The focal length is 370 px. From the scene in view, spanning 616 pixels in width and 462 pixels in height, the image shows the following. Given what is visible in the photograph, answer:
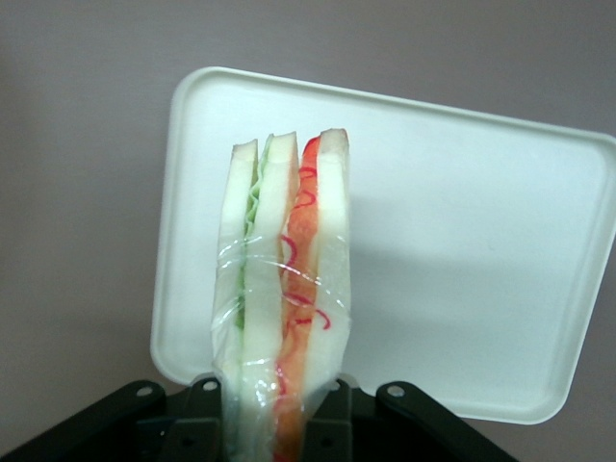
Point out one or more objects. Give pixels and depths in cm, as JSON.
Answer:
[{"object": "sandwich", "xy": [284, 290], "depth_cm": 11.4}, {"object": "tray", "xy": [461, 269], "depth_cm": 32.7}]

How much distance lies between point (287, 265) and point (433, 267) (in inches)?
9.41

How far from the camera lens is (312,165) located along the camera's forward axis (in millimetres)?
135

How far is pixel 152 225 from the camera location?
0.314 m

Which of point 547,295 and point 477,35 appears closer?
point 477,35

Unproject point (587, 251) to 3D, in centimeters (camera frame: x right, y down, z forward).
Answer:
(24.6, 1.4, 32.9)

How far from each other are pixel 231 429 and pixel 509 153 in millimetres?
308

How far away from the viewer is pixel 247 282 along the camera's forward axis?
0.116 m

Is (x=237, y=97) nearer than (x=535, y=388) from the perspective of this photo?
Yes

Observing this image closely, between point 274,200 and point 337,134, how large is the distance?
37 mm

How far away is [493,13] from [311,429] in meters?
0.338

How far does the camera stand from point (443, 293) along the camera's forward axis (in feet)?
1.083

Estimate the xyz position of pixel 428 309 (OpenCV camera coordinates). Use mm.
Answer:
(105, 65, 332)

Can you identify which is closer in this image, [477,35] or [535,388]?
[477,35]

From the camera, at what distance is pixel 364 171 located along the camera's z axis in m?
0.311

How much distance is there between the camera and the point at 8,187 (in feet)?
1.000

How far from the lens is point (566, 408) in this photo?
1.162 ft

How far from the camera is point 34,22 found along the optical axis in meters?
0.287
